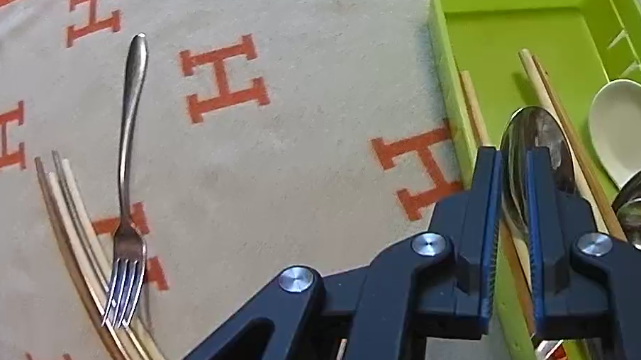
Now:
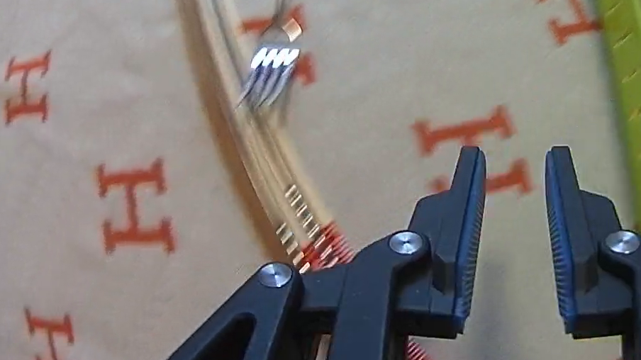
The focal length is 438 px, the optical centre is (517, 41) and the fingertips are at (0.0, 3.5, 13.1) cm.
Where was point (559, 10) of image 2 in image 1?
[410, 175]
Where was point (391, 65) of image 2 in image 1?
[231, 268]
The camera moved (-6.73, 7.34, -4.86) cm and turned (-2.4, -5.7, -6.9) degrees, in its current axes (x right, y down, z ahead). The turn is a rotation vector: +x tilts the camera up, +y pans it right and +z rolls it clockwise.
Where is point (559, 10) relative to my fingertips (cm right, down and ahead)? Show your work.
Match in image 1: (410, 175)
Lens distortion: small
Corrected for the turn = (410, 175) rotated by (2.4, 5.7, 6.9) degrees = (442, 142)
Parallax in y = 142 - 10 = 132 px
Pixels from centre = 142 - 41 = 101 px
Depth = (focal length × move down - pixels from centre × move ahead) / parallax = (438 × 7.34 - 101 × (-4.86)) / 132 = (3214.92 - (-490.86)) / 132 = 3705.78 / 132 = 28.1 cm
Right of the camera = (x - centre x) × depth / focal length = (559 - 517) × 28.1 / 438 = 2.7 cm
Down from the camera = (y - centre y) × depth / focal length = (10 - 41) × 28.1 / 438 = -2.0 cm
From the fingertips = (right, down, depth) - fingertips = (2.7, -2.0, 28.1) - (0.0, 3.5, 13.1) = (2.7, -5.5, 15.0) cm
Would the fingertips close on that exact spot? no
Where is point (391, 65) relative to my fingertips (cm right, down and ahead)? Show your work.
Match in image 1: (231, 268)
Lens distortion: too large to triangulate
Depth by eye ≈ 22.3 cm
Right of the camera ≈ -6.6 cm
Down from the camera ≈ 1.3 cm
From the fingertips = (right, down, depth) - fingertips = (-6.6, 1.3, 22.3) - (0.0, 3.5, 13.1) = (-6.6, -2.2, 9.2) cm
Would the fingertips close on that exact spot? no
